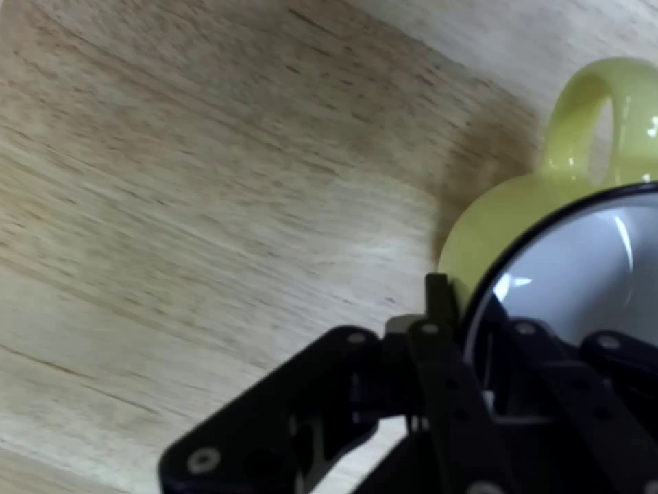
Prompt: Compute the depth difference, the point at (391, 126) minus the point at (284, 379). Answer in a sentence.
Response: I'd say 9.7 centimeters.

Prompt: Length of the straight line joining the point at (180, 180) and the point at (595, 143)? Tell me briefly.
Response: Straight line: 17.1 centimeters.

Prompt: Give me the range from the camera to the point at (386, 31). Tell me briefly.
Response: Looks like 19.3 centimeters.

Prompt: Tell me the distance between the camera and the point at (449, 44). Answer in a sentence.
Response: The depth is 19.3 centimeters.

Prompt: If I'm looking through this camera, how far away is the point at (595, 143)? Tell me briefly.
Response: Somewhere near 19.5 centimeters.

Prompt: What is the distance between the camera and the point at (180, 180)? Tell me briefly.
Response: Depth: 21.6 centimeters.

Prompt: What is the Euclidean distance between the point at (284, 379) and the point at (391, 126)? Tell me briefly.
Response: Estimated: 12.8 centimeters.

